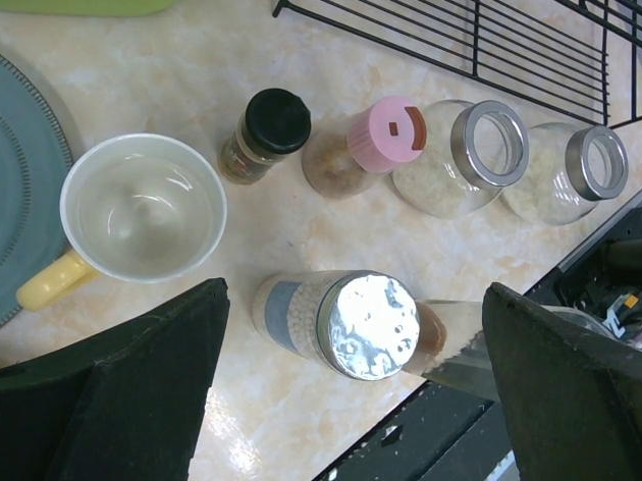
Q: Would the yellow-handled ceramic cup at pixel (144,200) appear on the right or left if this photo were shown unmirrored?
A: Left.
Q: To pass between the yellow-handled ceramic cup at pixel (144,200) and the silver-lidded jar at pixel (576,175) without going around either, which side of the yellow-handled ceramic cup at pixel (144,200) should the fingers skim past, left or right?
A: Right.
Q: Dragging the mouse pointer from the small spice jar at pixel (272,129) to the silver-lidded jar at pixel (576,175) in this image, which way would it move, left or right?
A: Right.
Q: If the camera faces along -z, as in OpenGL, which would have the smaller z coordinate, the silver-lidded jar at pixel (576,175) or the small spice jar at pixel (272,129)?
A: The silver-lidded jar.
